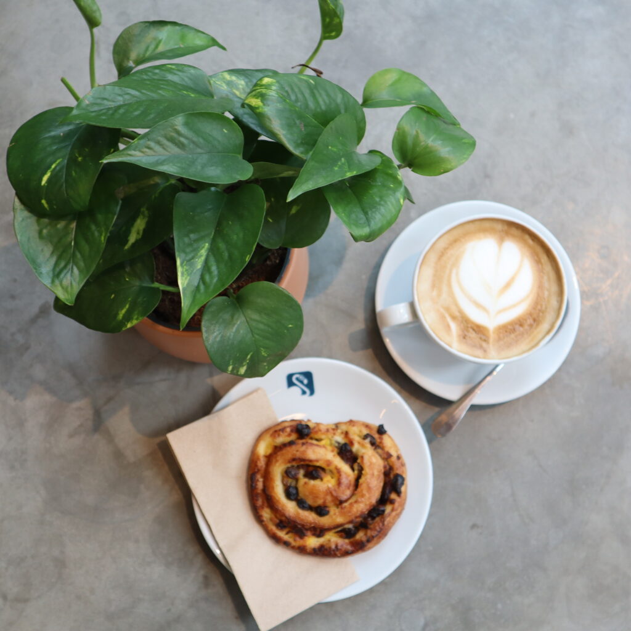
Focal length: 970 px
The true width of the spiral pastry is 11.5 centimetres.
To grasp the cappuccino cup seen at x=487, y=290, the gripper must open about 10.5 centimetres.
